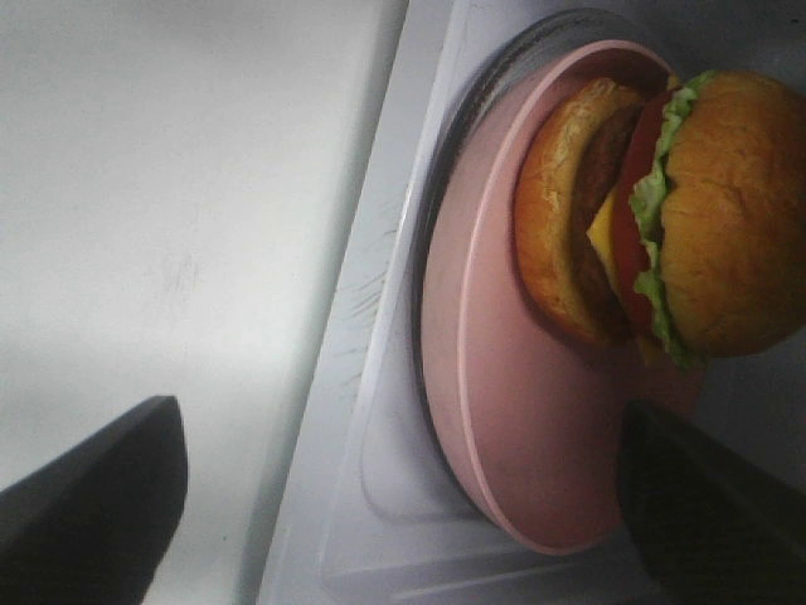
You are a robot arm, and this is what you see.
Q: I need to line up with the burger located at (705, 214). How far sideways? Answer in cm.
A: right by 9.6 centimeters
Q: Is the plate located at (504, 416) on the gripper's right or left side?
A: right
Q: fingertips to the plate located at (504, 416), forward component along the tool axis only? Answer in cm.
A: 12.5 centimeters
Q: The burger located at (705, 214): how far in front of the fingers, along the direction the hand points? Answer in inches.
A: 3.5 inches
